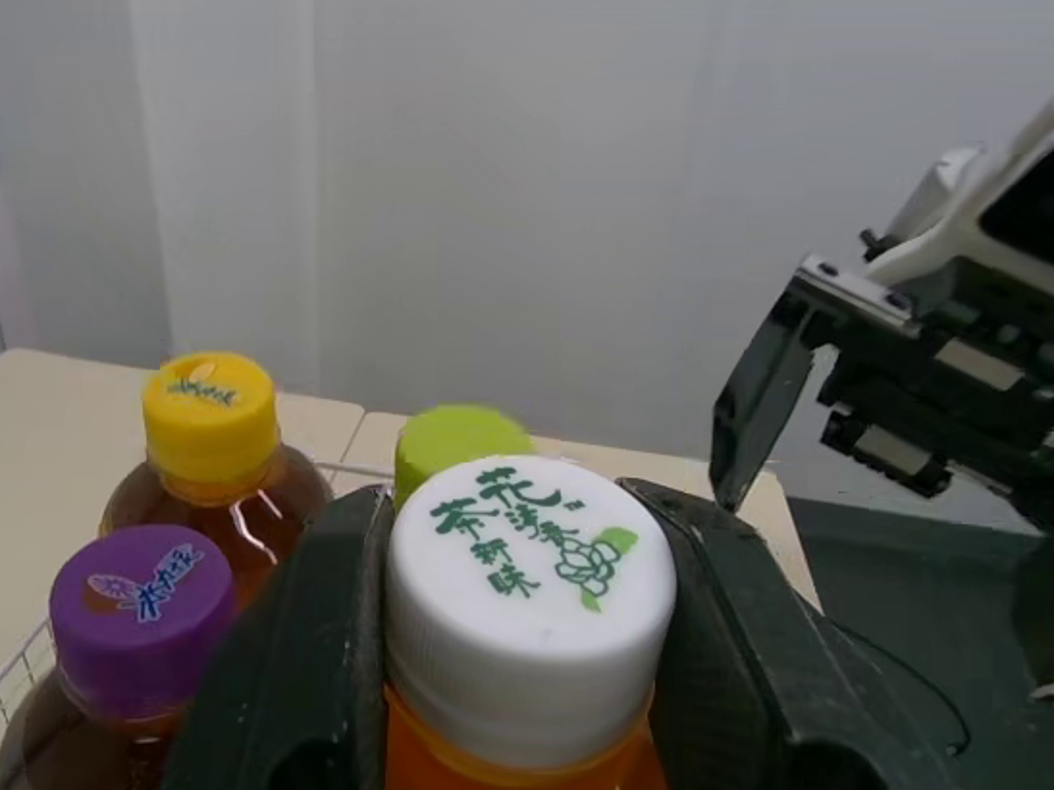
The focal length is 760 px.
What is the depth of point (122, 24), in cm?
73.2
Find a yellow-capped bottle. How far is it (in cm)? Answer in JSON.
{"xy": [216, 474], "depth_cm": 16.6}
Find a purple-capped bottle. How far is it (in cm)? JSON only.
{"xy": [143, 600], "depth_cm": 12.5}
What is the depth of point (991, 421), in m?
0.182
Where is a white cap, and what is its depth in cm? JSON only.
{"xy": [528, 577], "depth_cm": 7.7}
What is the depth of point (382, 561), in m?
0.085
